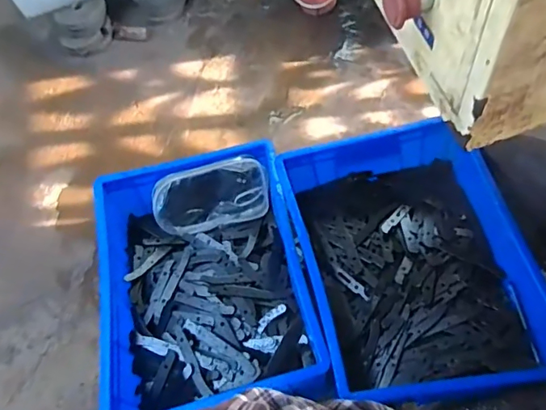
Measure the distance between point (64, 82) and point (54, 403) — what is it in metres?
1.27

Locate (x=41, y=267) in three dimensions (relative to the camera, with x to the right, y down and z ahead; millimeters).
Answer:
(-774, 213, 1590)

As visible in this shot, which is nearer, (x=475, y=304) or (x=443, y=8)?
(x=443, y=8)

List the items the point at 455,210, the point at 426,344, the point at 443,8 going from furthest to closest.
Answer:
the point at 455,210, the point at 426,344, the point at 443,8

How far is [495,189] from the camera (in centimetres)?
69.4

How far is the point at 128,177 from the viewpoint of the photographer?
80.2 centimetres

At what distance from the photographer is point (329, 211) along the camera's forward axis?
81.0 cm

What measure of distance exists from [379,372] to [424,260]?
18.3 centimetres

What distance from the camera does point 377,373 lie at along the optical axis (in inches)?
25.81

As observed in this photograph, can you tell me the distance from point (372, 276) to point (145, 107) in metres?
1.41

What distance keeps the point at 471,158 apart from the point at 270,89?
1213mm

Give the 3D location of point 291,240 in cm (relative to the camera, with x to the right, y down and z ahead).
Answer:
(2.7, 5.5, 70.8)

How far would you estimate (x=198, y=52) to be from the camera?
216.8cm

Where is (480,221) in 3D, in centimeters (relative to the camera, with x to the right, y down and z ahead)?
(31.7, 2.7, 73.0)

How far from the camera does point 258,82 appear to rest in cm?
188.3

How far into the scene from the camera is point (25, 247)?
1617mm

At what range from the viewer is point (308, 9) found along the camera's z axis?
80.00 inches

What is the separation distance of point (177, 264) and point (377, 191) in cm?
35.5

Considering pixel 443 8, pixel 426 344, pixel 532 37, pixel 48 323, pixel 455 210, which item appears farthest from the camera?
pixel 48 323

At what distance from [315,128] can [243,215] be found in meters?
0.95

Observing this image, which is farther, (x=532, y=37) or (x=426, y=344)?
(x=426, y=344)

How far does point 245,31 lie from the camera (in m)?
2.12

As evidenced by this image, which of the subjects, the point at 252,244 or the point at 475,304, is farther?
the point at 252,244
